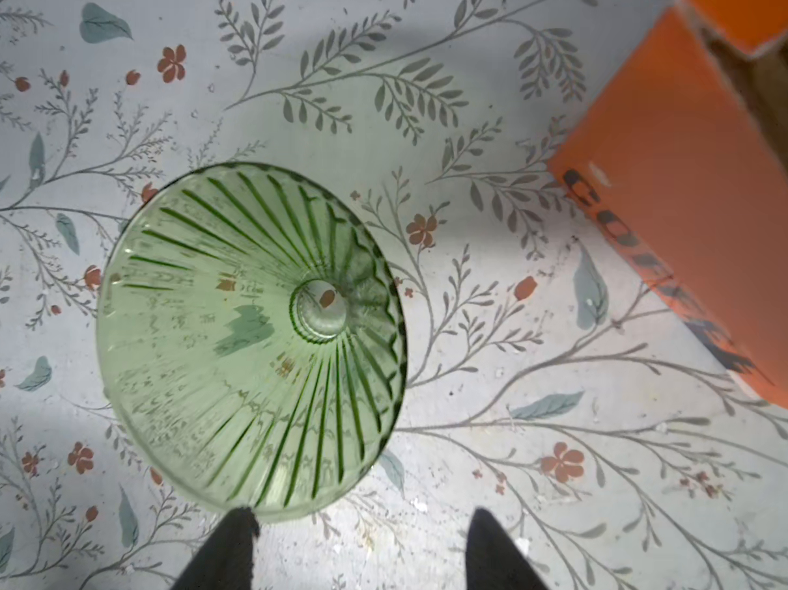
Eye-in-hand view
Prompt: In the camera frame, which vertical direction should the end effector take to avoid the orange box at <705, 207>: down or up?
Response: Down.

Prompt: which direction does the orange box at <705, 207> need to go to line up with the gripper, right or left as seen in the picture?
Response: Left.

